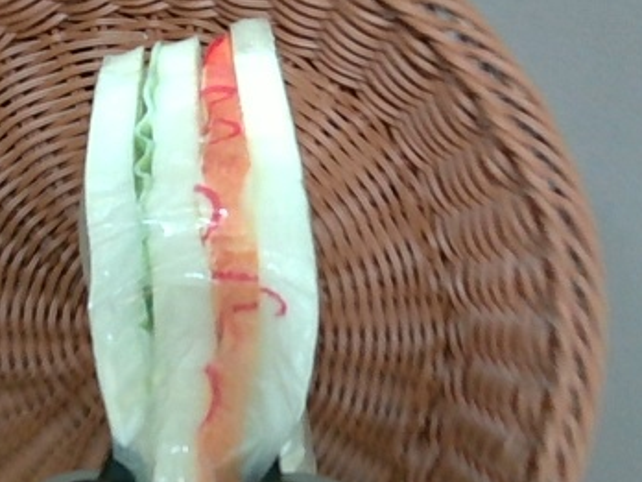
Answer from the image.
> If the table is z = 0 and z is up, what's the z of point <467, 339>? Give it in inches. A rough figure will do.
1in
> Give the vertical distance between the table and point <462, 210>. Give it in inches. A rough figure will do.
1in
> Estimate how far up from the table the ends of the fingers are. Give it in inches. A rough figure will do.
5in
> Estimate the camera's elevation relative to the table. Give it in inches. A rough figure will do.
11in
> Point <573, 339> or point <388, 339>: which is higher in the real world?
Point <573, 339>
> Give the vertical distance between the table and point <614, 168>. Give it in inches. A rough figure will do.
0in
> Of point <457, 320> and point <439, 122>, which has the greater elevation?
Point <439, 122>
